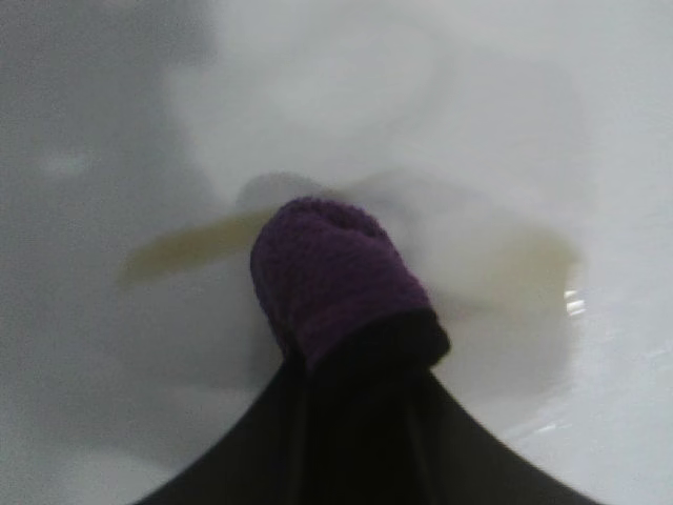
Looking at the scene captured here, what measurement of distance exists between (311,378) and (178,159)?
6.4 centimetres

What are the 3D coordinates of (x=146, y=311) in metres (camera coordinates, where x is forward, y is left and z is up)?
(0.134, 0.048, -0.018)

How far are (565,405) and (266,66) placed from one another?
108 millimetres

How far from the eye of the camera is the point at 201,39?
0.416ft

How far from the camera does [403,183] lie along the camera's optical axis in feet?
0.41

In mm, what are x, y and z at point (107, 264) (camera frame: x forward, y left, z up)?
(133, 57, -6)

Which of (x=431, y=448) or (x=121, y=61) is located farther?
(x=121, y=61)

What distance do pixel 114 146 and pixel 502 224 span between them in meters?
0.09

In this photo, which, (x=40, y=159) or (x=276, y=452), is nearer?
(x=276, y=452)

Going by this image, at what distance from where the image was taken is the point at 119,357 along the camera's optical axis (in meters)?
0.14

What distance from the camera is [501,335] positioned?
0.424 feet

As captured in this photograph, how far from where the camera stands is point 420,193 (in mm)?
126

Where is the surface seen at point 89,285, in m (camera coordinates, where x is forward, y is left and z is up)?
(0.134, 0.061, -0.011)

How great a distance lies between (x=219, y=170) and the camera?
129mm

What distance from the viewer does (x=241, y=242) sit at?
0.13m

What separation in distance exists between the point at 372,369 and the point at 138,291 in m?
0.07

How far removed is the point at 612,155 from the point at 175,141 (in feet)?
0.34

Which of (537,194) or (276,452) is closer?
(276,452)

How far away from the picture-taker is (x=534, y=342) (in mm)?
130

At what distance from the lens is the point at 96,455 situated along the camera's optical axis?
13.7 centimetres

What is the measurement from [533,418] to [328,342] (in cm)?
6.6
